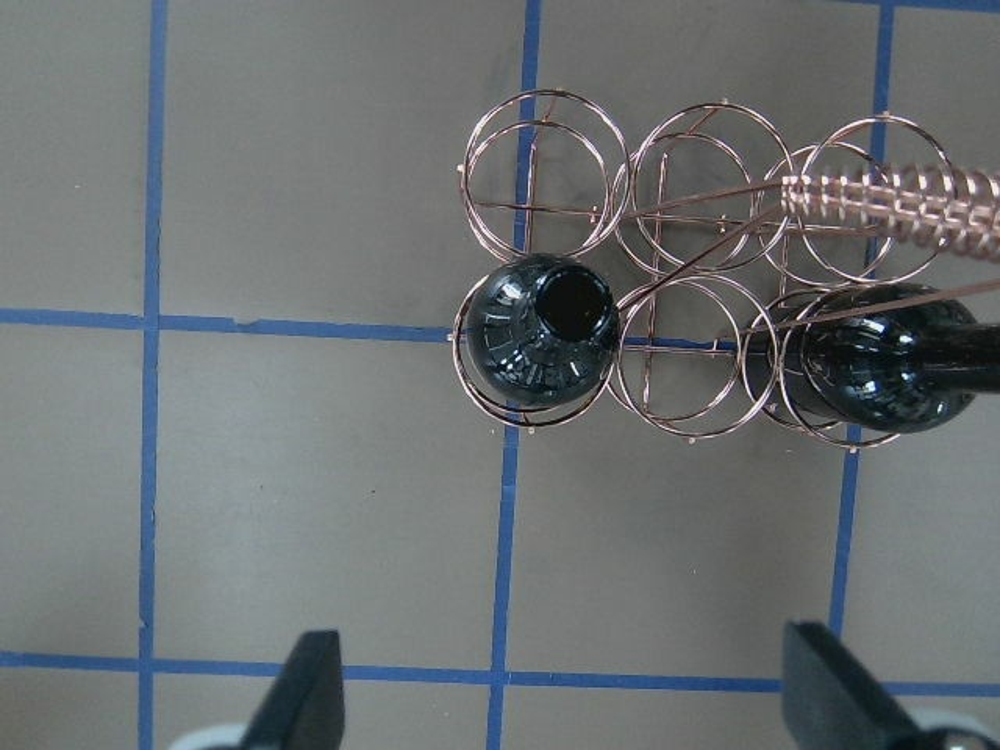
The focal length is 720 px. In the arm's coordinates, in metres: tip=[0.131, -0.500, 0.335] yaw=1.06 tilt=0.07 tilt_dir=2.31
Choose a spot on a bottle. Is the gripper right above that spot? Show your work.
Bottle: at (542, 313)
Going straight down, the gripper lands at: (512, 446)
Gap right in the picture ≈ 0.004 m
Gap up in the picture ≈ 0.078 m
Picture right, in the arm's axes = (cos(yaw), sin(yaw)) = (cos(1.06), sin(1.06)) = (0.489, 0.872)
Picture up, in the arm's axes = (-sin(yaw), cos(yaw)) = (-0.872, 0.489)
Move = gap right * picture right + gap up * picture up = 0.004 * (0.489, 0.872) + 0.078 * (-0.872, 0.489) = (-0.066, 0.042) m
Goal = tip + move = (0.131, -0.500) + (-0.066, 0.042) = (0.065, -0.458) m
Distance to move = sqrt((-0.066)^2 + 0.042^2) = 0.078 m
Lined up (within 0.02 m)? 0.078 >= 0.02, so no
